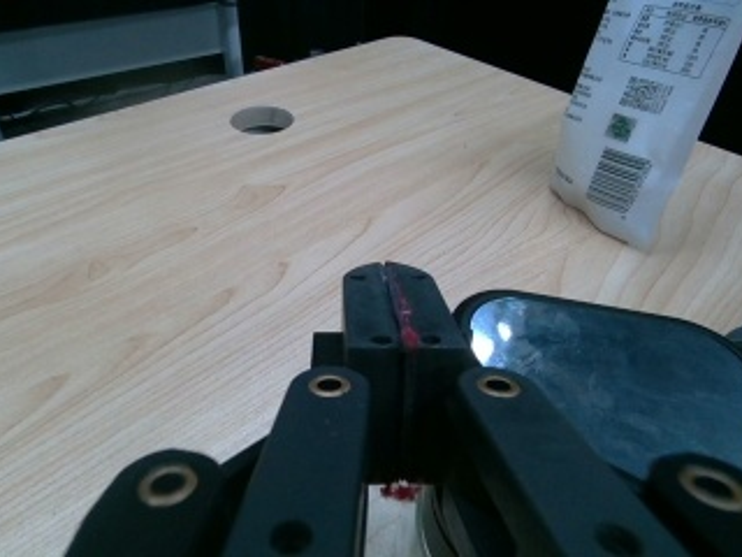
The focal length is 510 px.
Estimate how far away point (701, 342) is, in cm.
9.9
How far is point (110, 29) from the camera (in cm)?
137.9
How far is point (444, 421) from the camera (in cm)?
7.8
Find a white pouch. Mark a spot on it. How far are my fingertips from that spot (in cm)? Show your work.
Where the fingertips would meet: pixel (377, 312), depth ≈ 11.4 cm
White pouch: pixel (666, 42), depth ≈ 24.9 cm
Ahead = object depth − fingertip depth = 24.9 − 11.4 = 13.5 cm
Right of the fingertips ≈ 15.6 cm
Down from the fingertips ≈ -12.5 cm
Distance = √(ahead² + right² + down²) = √(13.5² + 15.6² + (-12.5)²) = 24.1 cm
